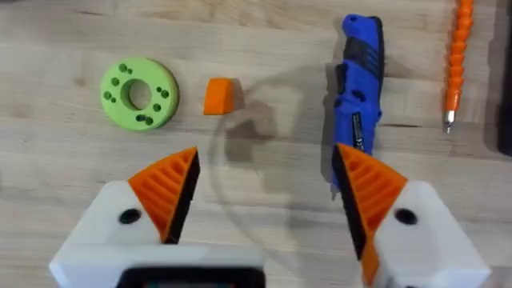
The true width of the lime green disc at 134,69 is 9.1 cm.
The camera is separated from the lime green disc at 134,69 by 34.5 cm.
